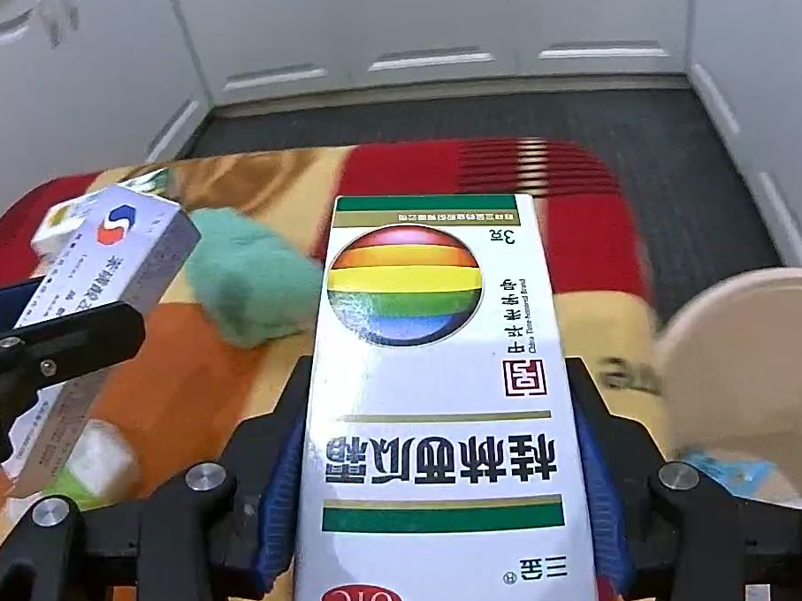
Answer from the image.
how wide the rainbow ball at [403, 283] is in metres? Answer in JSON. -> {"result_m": 0.03}
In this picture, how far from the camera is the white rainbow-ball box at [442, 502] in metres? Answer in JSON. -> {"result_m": 0.08}
